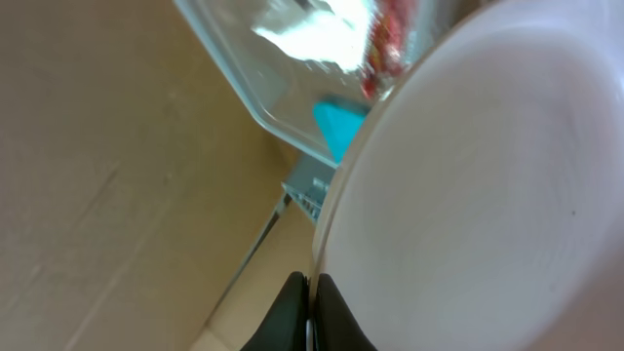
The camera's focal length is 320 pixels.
1. How far off is point column 102, row 224 from point column 285, row 264? [centimetres] Leave out the unit.
82.3
2. How far off is point column 176, row 119 from point column 282, row 40? [centimetres] Leave out the unit.
31.1
3. How far off is point column 117, row 185 from point column 318, row 73? [centimetres] Leave out the unit.
34.2
4. What's the camera's distance to point column 282, row 40? [centimetres] Leave out the unit.
27.4
5. Does the gap between the lens and point column 285, row 264 exceed 270 cm? Yes or no?
No
6. Under 82 cm from the camera, point column 117, row 185? Yes or no?
Yes
